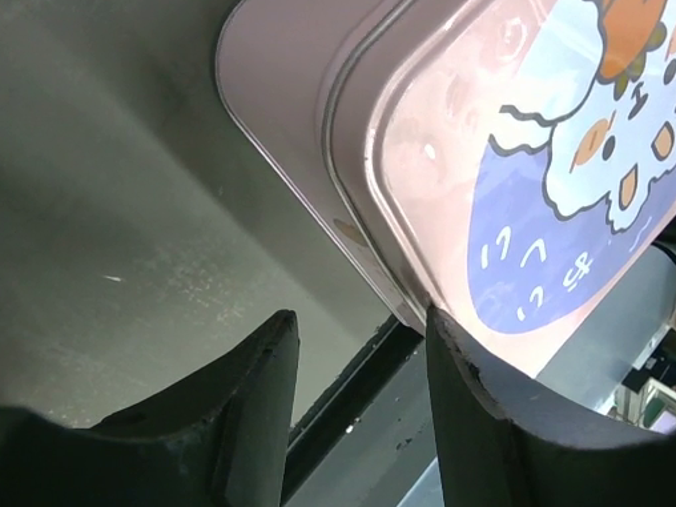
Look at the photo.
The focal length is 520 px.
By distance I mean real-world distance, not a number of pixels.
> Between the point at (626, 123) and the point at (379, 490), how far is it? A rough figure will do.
That's roughly 25 centimeters.
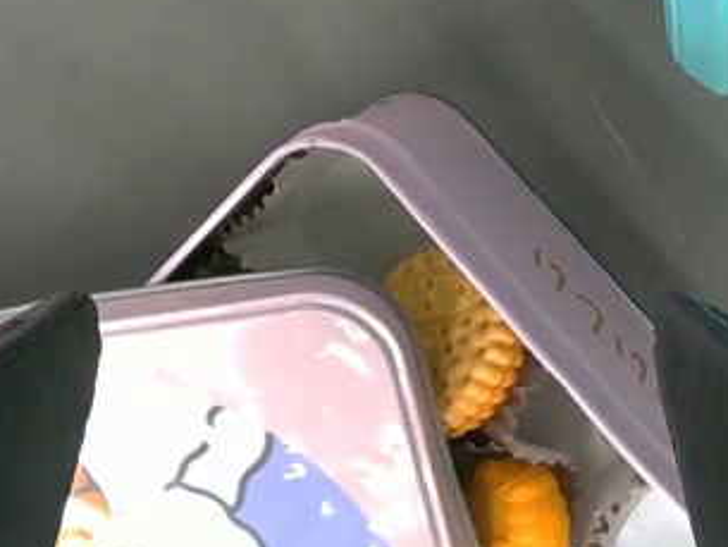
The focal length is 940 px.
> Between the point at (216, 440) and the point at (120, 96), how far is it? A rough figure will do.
That's roughly 11 centimeters.
